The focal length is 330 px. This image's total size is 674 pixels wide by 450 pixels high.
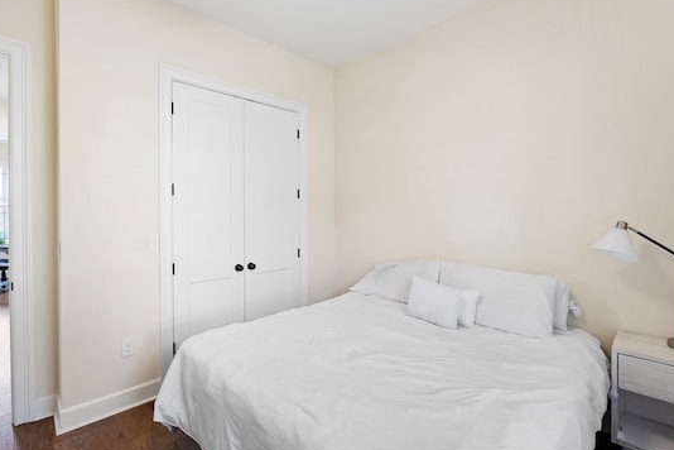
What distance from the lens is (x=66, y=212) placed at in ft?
6.55

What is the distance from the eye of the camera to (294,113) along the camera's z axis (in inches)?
124

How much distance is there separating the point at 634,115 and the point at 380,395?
78.2 inches

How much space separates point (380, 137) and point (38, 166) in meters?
2.48

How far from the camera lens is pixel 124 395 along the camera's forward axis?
2.26 m

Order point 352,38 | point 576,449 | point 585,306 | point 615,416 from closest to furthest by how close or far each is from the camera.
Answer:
point 576,449, point 615,416, point 585,306, point 352,38

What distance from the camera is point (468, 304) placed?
6.75ft

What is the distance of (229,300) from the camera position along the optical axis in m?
2.74

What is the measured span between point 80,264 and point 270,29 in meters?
2.20

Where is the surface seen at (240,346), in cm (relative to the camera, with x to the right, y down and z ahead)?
(-47, 60, 168)

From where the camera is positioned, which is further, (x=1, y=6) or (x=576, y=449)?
(x=1, y=6)

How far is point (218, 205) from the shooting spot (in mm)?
2645

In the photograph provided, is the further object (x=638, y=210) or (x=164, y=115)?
(x=164, y=115)

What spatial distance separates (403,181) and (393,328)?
135cm

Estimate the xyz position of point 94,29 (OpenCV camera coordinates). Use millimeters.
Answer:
(-1511, -1218, 2045)

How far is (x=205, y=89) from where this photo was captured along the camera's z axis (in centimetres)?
253

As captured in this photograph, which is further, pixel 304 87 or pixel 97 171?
pixel 304 87

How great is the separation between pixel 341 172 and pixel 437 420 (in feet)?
8.62

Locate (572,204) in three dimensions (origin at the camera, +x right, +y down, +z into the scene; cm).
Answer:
(145, -13, 200)

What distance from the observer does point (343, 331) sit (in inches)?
75.4

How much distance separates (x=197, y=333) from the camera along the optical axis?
257 cm

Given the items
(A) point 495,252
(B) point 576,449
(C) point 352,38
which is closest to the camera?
(B) point 576,449

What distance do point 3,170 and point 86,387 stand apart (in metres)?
6.26
